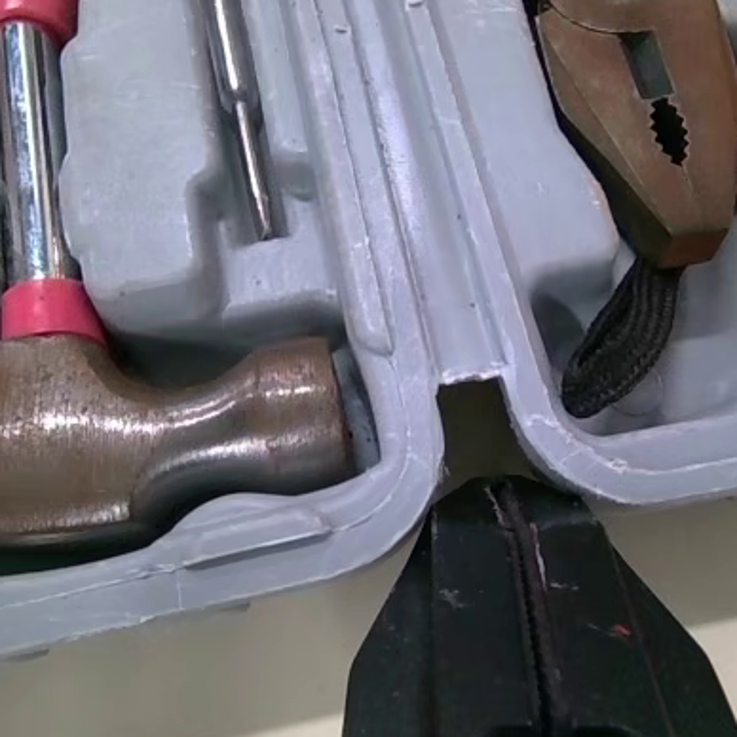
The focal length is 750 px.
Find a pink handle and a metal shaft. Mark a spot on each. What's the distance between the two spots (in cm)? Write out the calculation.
Pink handle: pixel (42, 306), depth ≈ 9.3 cm
Metal shaft: pixel (31, 122), depth ≈ 10.4 cm
Difference across the image ≈ 2.9 cm
Depth difference = 10.4 - 9.3 = 1.1 cm
Straight-line distance = √(difference across the image² + depth difference²) = √(2.9² + 1.1²) = 3.1 cm
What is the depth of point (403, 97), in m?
0.100
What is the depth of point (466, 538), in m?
0.078
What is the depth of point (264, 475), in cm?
8.6
